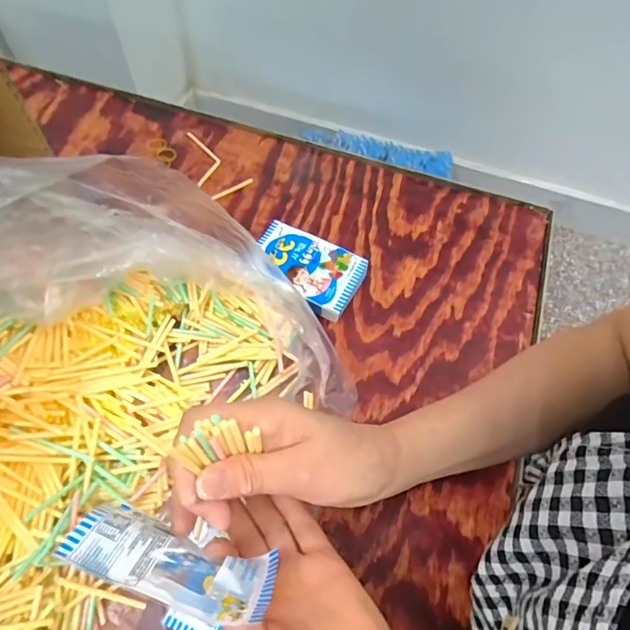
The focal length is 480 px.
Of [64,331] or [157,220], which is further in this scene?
[64,331]

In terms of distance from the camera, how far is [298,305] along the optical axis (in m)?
0.403

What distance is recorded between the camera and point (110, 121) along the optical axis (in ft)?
1.912

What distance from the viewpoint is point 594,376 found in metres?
0.328

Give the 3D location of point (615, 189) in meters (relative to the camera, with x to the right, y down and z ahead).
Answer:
(0.753, -0.316, 1.211)

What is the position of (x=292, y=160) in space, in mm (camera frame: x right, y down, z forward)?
(-27, -181, 566)

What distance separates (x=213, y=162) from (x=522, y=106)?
0.795 metres

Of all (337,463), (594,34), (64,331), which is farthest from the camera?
(594,34)

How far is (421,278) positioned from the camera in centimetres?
49.3

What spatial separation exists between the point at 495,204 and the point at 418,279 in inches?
5.65

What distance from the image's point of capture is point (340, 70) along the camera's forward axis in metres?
1.122

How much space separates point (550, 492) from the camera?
24.4 cm

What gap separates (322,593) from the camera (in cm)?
25.9

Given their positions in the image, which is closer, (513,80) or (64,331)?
(64,331)

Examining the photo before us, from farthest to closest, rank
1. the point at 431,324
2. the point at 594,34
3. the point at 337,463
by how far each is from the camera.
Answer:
the point at 594,34 > the point at 431,324 > the point at 337,463

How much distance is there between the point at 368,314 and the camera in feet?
1.556

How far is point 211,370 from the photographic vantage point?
1.404 feet

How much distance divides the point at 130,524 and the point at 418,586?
22.2cm

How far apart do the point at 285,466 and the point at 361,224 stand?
0.333 m

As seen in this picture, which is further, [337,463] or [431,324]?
[431,324]

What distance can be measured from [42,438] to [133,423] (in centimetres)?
6.4

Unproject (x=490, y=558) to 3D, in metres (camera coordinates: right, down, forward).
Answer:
(0.099, 0.137, 0.272)

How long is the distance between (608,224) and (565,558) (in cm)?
129.4
